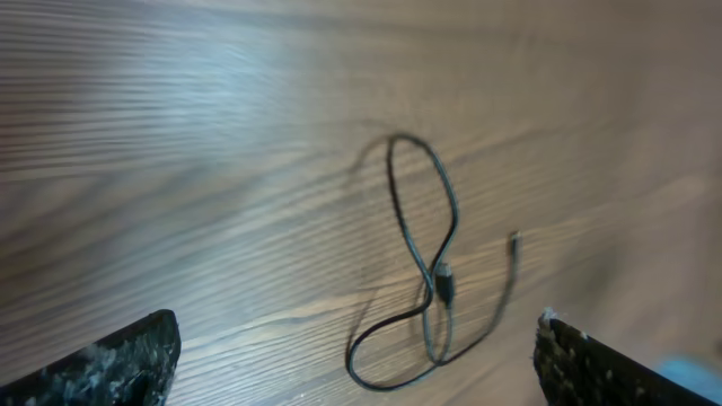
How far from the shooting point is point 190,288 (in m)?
0.242

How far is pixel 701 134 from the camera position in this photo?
671 millimetres

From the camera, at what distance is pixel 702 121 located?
2.163ft

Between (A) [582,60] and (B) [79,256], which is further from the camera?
(A) [582,60]

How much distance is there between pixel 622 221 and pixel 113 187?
0.662 m

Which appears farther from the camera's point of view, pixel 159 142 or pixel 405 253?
pixel 405 253

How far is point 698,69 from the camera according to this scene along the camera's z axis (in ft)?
1.979

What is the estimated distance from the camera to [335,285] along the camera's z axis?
304mm

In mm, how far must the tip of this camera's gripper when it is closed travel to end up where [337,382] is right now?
267

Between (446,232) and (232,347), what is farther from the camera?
(446,232)

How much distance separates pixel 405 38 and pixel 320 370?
285mm

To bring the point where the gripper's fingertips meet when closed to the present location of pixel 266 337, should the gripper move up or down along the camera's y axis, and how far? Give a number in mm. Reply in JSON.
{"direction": "down", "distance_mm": 69}

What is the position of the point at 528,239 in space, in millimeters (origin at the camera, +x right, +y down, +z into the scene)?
(202, 43, 443)

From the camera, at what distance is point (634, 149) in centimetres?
54.3

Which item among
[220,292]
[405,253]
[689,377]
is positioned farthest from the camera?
[689,377]

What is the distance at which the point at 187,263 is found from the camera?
0.238 m

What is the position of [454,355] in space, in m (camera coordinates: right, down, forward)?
(0.104, 0.172, 0.413)

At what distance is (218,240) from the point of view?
9.65 inches

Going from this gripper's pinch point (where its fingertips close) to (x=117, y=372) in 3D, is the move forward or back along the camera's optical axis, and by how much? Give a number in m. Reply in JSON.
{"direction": "back", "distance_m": 0.023}

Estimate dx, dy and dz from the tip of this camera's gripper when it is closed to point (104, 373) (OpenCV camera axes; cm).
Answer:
(-4.8, -0.2, -2.7)

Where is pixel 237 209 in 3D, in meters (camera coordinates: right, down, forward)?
(-0.084, 0.003, 0.247)

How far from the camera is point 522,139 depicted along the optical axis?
0.396 m

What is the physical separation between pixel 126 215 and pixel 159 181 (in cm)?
2.7

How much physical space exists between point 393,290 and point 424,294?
0.140ft

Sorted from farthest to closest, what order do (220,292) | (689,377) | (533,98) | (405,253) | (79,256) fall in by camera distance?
(689,377)
(533,98)
(405,253)
(220,292)
(79,256)

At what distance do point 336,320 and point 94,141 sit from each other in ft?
0.709

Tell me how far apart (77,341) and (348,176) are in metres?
0.202
